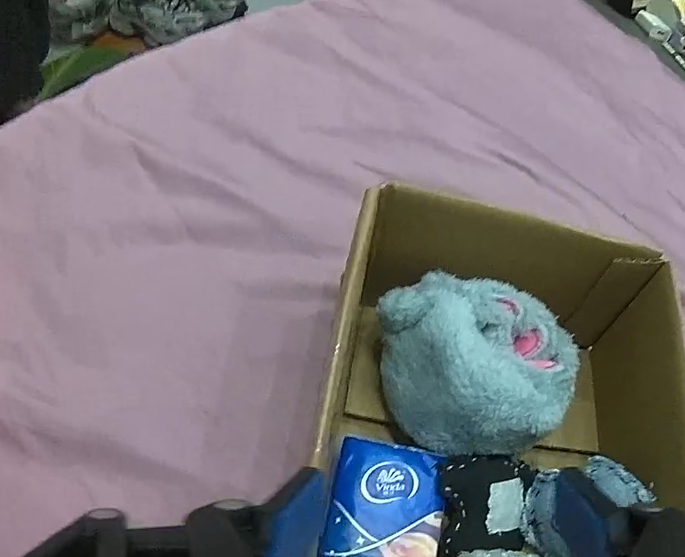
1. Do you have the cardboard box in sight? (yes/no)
Yes
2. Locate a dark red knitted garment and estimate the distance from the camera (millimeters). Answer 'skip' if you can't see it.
skip
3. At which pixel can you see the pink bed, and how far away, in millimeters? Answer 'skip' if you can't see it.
[135, 226], 348 mm
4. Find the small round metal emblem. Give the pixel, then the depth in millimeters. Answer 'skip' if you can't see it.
skip
